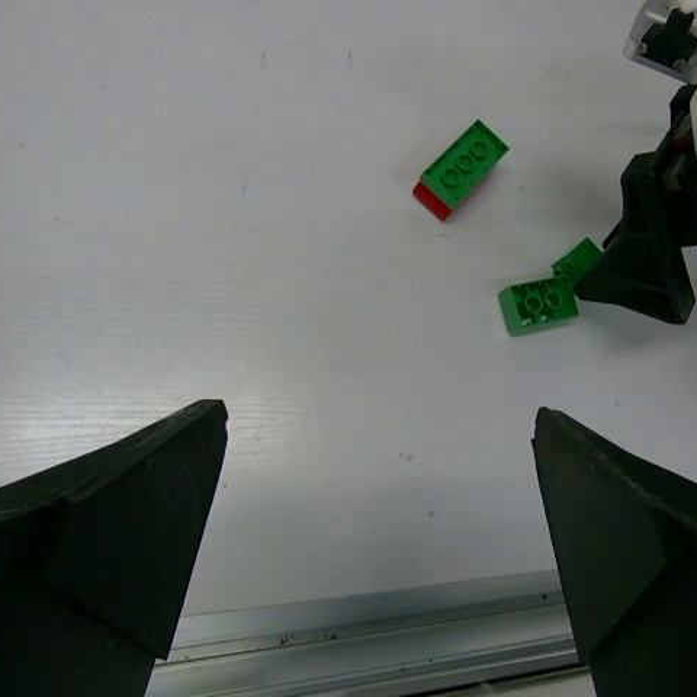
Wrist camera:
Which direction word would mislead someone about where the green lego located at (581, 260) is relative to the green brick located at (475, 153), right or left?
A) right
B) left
B

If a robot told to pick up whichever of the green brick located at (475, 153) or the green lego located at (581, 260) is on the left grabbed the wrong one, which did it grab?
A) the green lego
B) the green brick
A

